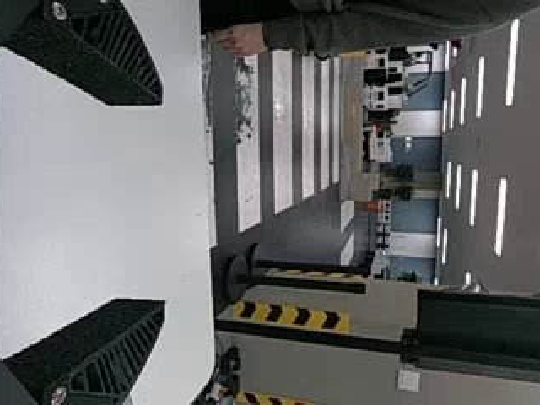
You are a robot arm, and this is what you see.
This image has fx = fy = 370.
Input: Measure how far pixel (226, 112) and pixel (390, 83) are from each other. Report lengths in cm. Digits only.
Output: 751.1
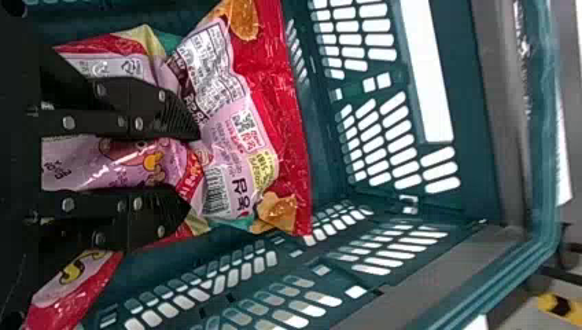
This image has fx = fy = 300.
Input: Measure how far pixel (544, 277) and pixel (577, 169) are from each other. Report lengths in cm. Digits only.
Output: 72.8
